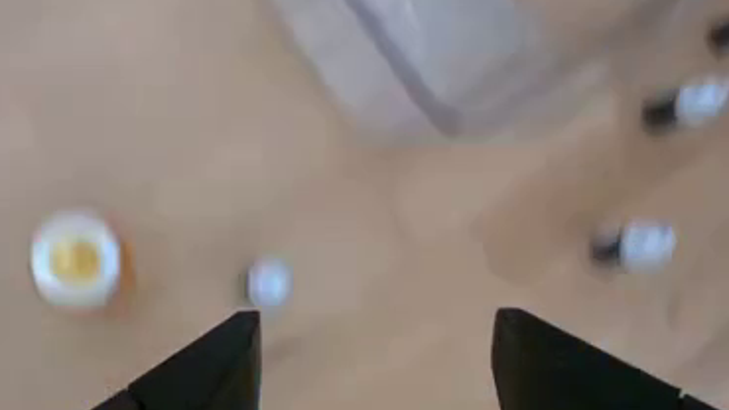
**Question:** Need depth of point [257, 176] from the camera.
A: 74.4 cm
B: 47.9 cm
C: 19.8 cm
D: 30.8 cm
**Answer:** D

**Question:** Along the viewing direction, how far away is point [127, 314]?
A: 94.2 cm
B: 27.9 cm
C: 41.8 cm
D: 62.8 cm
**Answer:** B

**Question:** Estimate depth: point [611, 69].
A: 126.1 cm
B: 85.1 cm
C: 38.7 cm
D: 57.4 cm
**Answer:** C

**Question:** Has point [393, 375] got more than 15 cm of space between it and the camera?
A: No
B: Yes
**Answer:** B

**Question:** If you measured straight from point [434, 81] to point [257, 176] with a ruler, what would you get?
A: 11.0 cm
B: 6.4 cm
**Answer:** A

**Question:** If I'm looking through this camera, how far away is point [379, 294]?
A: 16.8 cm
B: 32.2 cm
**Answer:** B

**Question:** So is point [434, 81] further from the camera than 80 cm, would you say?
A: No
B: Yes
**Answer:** A

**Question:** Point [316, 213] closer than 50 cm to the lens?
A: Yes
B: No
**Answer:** A

